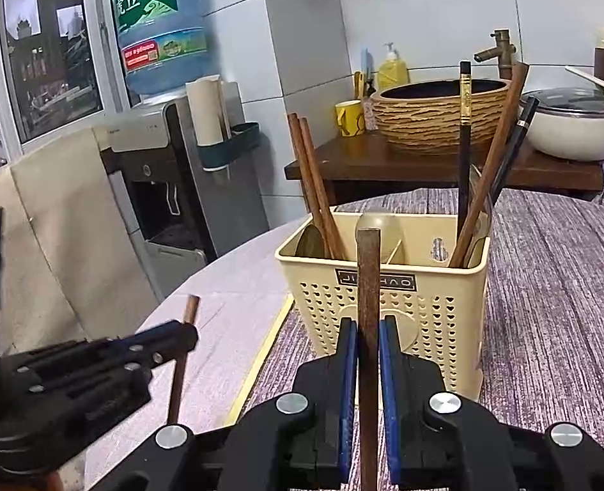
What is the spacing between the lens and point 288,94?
1033 mm

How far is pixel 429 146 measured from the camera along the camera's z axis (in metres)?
0.849

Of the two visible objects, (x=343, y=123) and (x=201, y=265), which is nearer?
(x=201, y=265)

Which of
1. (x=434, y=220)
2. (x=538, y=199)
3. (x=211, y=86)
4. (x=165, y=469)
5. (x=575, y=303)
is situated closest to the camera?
(x=165, y=469)

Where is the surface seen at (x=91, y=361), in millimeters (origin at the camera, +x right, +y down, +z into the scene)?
(-125, 67, 199)

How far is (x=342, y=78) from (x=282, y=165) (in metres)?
0.386

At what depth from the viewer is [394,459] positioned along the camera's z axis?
67mm

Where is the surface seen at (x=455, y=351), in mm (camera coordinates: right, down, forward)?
(101, 73, 242)

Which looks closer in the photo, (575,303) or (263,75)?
(575,303)

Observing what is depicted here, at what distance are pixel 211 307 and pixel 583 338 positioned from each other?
1.463 feet

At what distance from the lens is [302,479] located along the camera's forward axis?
0.223 feet

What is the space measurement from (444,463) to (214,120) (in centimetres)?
95.7

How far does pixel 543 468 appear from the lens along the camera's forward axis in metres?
0.056

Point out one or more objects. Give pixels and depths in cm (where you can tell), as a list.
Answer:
- window (45,32)
- woven basin (434,112): 78.3 cm
- dark wooden table (434,167): 81.1 cm
- water dispenser (158,154)
- lidded pan (581,123): 59.3 cm
- blue bottle (158,20): 86.1 cm

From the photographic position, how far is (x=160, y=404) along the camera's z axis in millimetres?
376

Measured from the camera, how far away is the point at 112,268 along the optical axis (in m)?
1.164

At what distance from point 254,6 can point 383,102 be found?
0.459 metres

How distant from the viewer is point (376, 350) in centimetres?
11.6
